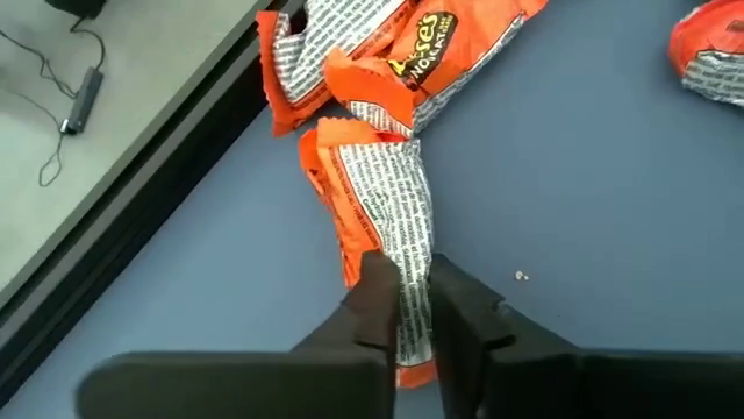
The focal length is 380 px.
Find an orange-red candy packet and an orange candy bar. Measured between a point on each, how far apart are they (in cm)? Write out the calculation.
Orange-red candy packet: pixel (393, 89), depth ≈ 10.5 cm
Orange candy bar: pixel (360, 161), depth ≈ 10.5 cm
Offset in the image plane ≈ 2.2 cm
Depth offset = 10.5 - 10.5 = 0.0 cm
Distance = √(offset in the image plane² + depth offset²) = √(2.2² + 0.0²) = 2.2 cm
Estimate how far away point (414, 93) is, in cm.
11.2
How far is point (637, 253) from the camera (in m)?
0.09
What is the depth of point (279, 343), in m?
0.11
